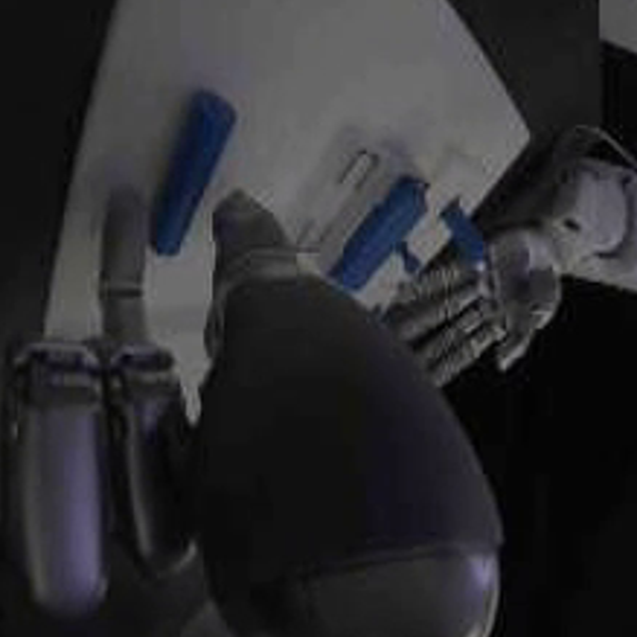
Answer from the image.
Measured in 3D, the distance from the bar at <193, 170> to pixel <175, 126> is 1.4 cm.
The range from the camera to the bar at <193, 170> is 11.9 cm.
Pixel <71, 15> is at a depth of 7.8 cm.
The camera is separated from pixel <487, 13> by 19.4 cm.
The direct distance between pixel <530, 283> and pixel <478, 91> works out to 20.4 cm.
